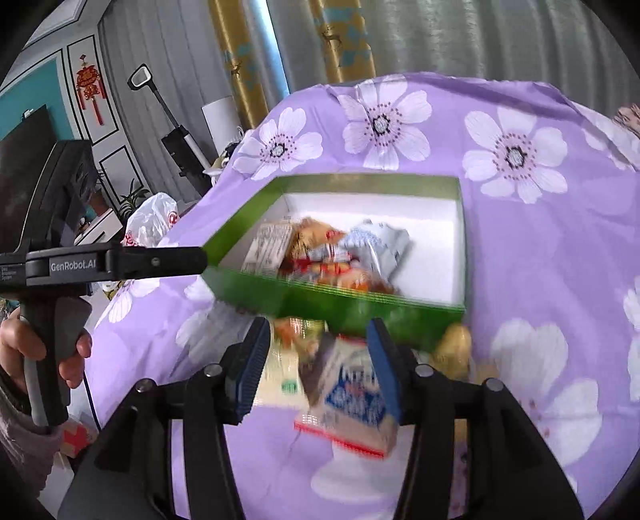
[request] Depth to the green box located at x=320, y=296, please. (in centimetres)
[reply] 18.0 cm
[request] how far between the green box located at x=320, y=296 and the surface at x=179, y=148
(in centimetres)
[reply] 134.2 cm
[request] What's the camera depth reading for the yellowish packet located at x=454, y=348, in centimetres?
[reply] 13.5 cm
